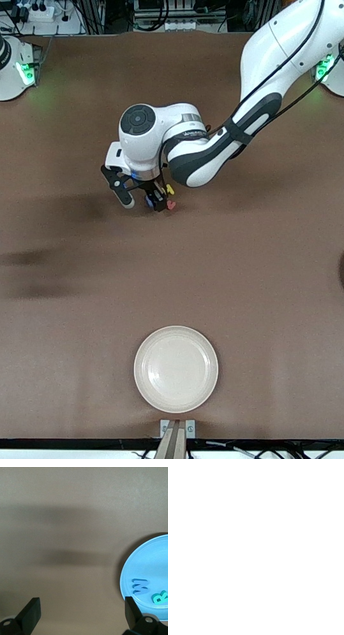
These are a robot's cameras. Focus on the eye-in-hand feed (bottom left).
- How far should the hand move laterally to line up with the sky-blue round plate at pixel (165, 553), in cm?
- For the sky-blue round plate at pixel (165, 553): 16.3 centimetres right.
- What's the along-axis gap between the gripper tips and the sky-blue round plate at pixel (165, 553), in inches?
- 5.2 inches or so.
